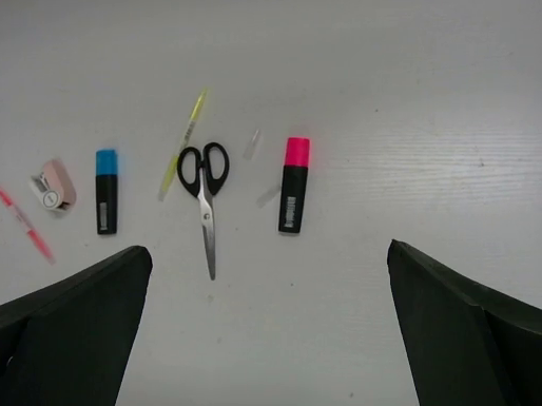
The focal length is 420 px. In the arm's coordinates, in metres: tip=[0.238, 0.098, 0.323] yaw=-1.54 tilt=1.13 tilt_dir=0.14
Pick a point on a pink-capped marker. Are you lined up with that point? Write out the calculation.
Pink-capped marker: at (293, 184)
Going straight down, the gripper lands at: (345, 285)
Error right in the image: about -0.049 m
Error up in the image: about 0.109 m
Image right, in the arm's axes = (cos(yaw), sin(yaw)) = (cos(-1.54), sin(-1.54)) = (0.031, -1.000)
Image up, in the arm's axes = (-sin(yaw), cos(yaw)) = (1.000, 0.031)
Move = error right * image right + error up * image up = -0.049 * (0.031, -1.000) + 0.109 * (1.000, 0.031) = (0.107, 0.052) m
Goal = tip + move = (0.238, 0.098) + (0.107, 0.052) = (0.345, 0.150) m
Distance to move = sqrt(0.107^2 + 0.052^2) = 0.119 m
Lined up (within 0.02 m)? 0.119 >= 0.02, so no
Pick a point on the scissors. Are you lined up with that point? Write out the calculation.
Scissors: at (204, 191)
Going straight down, the gripper lands at: (345, 285)
Error right in the image: about -0.157 m
Error up in the image: about 0.111 m
Image right, in the arm's axes = (cos(yaw), sin(yaw)) = (cos(-1.54), sin(-1.54)) = (0.031, -1.000)
Image up, in the arm's axes = (-sin(yaw), cos(yaw)) = (1.000, 0.031)
Move = error right * image right + error up * image up = -0.157 * (0.031, -1.000) + 0.111 * (1.000, 0.031) = (0.106, 0.160) m
Goal = tip + move = (0.238, 0.098) + (0.106, 0.160) = (0.344, 0.258) m
Distance to move = sqrt(0.106^2 + 0.160^2) = 0.192 m
Lined up (within 0.02 m)? 0.192 >= 0.02, so no
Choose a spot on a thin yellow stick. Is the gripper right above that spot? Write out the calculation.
Thin yellow stick: at (184, 143)
Going straight down, the gripper lands at: (345, 285)
Error right in the image: about -0.186 m
Error up in the image: about 0.173 m
Image right, in the arm's axes = (cos(yaw), sin(yaw)) = (cos(-1.54), sin(-1.54)) = (0.031, -1.000)
Image up, in the arm's axes = (-sin(yaw), cos(yaw)) = (1.000, 0.031)
Move = error right * image right + error up * image up = -0.186 * (0.031, -1.000) + 0.173 * (1.000, 0.031) = (0.167, 0.191) m
Goal = tip + move = (0.238, 0.098) + (0.167, 0.191) = (0.405, 0.289) m
Distance to move = sqrt(0.167^2 + 0.191^2) = 0.254 m
Lined up (within 0.02 m)? 0.254 >= 0.02, so no
